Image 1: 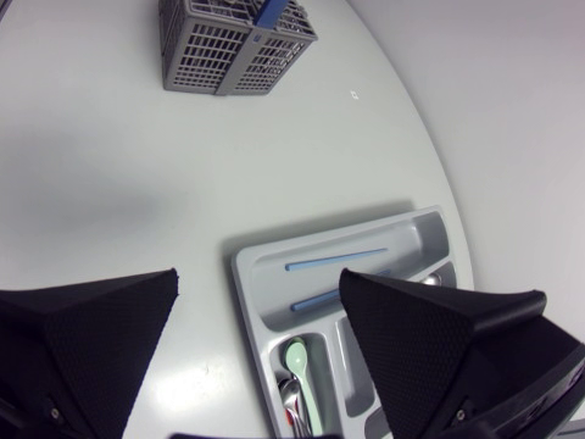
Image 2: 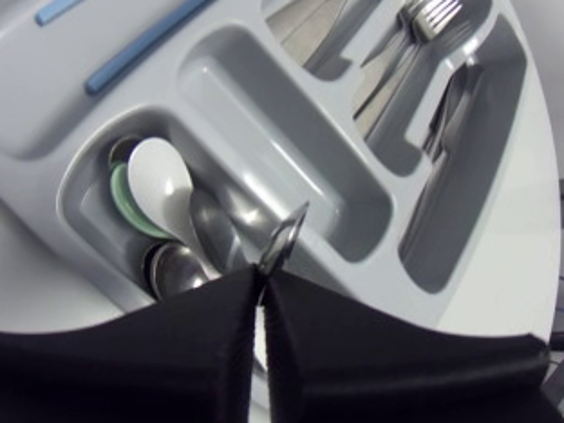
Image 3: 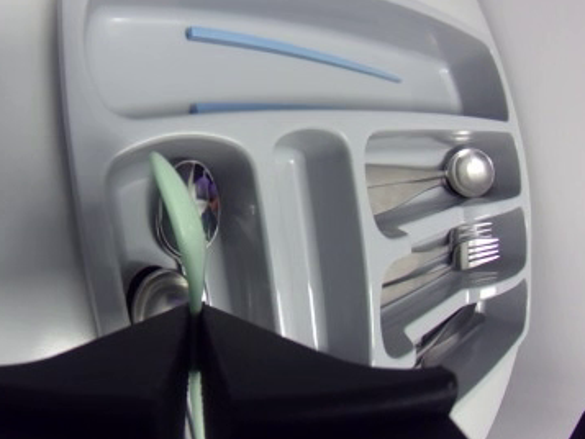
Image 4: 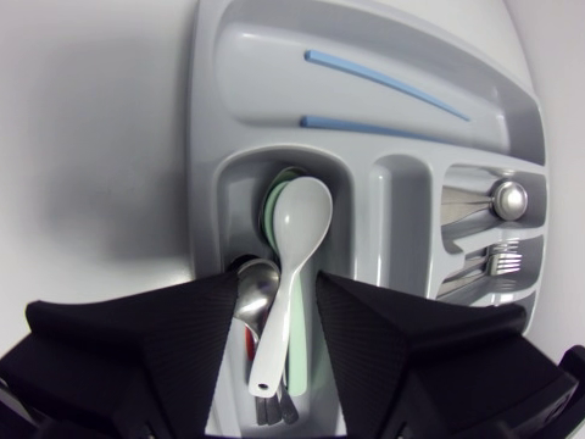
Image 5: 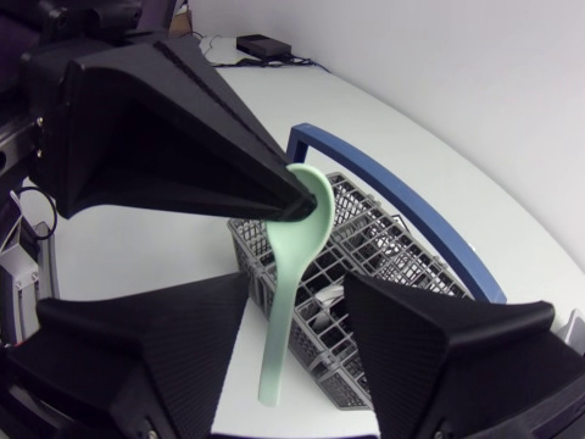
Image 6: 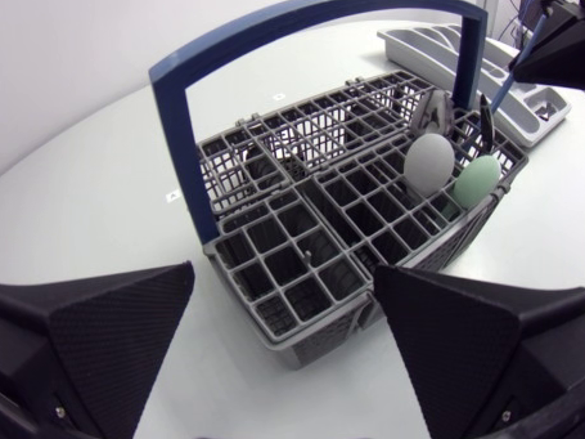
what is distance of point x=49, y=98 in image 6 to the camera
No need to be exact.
Approx. 17 inches

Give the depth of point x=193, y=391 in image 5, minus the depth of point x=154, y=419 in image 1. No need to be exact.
-4 inches

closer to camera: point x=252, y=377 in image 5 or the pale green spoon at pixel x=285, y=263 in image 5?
The pale green spoon at pixel x=285, y=263 in image 5

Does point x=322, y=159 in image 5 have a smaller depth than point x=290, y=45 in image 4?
No

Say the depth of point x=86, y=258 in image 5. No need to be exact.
Approx. 13 inches

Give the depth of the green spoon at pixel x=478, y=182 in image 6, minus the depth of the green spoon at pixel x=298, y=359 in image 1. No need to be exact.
-5 inches

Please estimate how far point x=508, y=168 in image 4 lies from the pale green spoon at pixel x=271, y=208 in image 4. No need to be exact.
Approx. 7 inches

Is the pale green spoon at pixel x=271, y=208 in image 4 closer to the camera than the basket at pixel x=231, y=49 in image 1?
Yes

